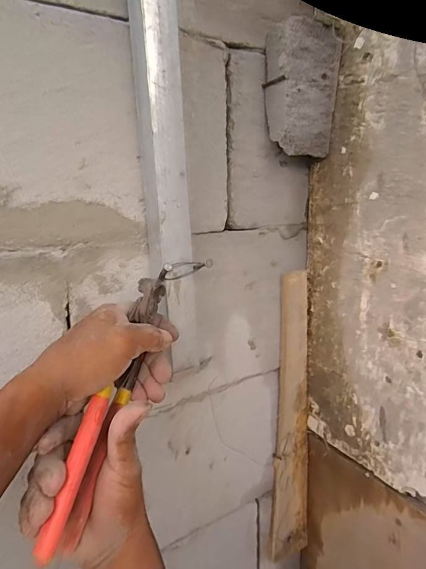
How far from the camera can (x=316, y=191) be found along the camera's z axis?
18.90 inches

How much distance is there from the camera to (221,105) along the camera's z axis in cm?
40.7

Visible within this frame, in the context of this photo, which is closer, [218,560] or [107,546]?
[107,546]

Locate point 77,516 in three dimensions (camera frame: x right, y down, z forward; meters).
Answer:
(-0.104, 0.178, 0.280)

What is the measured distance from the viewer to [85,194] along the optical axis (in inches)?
13.85

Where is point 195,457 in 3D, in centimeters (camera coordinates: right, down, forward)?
(-2.3, 22.8, 48.3)

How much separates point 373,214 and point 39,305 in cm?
36.9

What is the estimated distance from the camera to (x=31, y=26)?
1.003ft

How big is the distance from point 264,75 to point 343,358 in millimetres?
365

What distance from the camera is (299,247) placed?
1.649ft

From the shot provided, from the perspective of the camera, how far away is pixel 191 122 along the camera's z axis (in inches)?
15.42

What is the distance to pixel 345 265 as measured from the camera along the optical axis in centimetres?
45.9

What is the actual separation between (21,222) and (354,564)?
24.84 inches

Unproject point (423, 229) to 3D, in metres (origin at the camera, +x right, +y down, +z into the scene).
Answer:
(0.215, -0.056, 0.372)

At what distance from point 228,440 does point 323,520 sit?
228 millimetres

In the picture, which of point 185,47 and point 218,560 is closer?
point 185,47

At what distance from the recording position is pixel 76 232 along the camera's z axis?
35.4cm

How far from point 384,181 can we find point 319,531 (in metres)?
0.547

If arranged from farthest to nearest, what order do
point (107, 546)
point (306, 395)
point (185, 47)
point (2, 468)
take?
point (306, 395)
point (185, 47)
point (107, 546)
point (2, 468)

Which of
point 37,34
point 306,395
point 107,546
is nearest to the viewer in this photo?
point 107,546

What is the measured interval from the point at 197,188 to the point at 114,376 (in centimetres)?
22.7

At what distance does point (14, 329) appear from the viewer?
0.343 m
